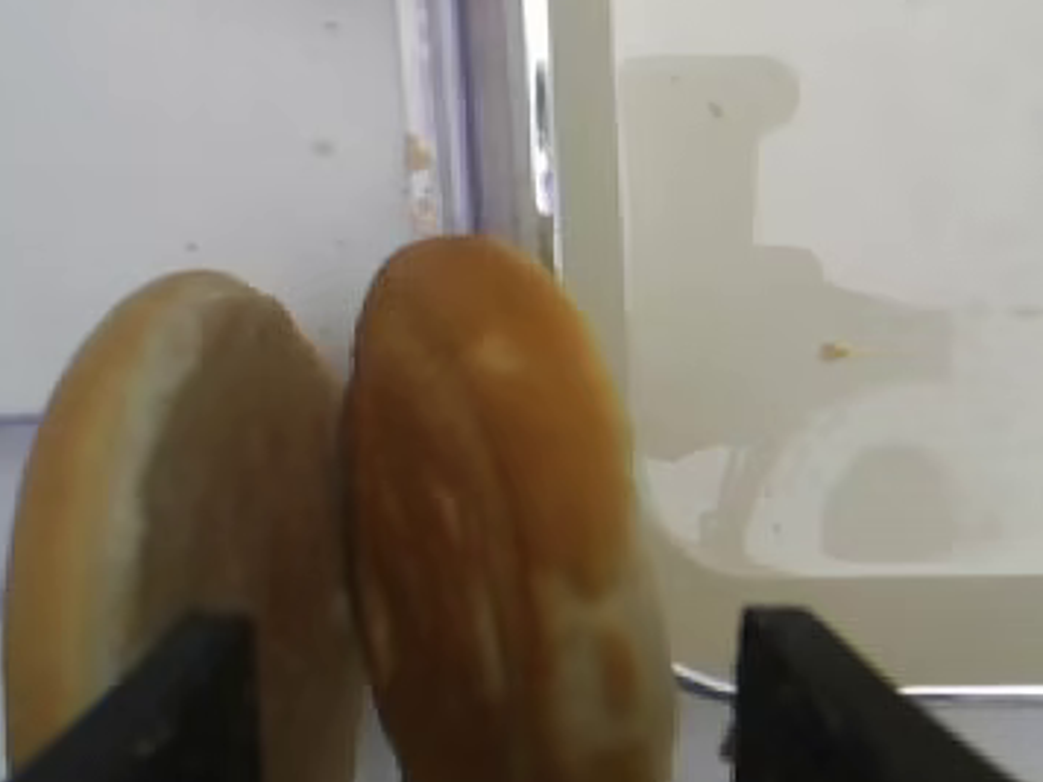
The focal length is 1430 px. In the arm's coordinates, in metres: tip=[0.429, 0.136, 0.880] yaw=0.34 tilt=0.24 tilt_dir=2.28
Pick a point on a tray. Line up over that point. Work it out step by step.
Tray: at (953, 631)
Going straight down, the gripper lands at: (516, 618)
Error right in the image ≈ 0.061 m
Error up in the image ≈ -0.024 m
Image right, in the arm's axes = (cos(yaw), sin(yaw)) = (cos(0.34), sin(0.34)) = (0.943, 0.333)
Image up, in the arm's axes = (-sin(yaw), cos(yaw)) = (-0.333, 0.943)
Move = error right × image right + error up × image up = 0.061 × (0.943, 0.333) + (-0.024) × (-0.333, 0.943) = (0.066, -0.002) m
Goal = tip + move = (0.429, 0.136) + (0.066, -0.002) = (0.495, 0.134) m
Length of the move = √(0.066² + (-0.002)²) = 0.066 m
Lined up before the move (within 0.02 m)? 0.066 ≥ 0.02, so no
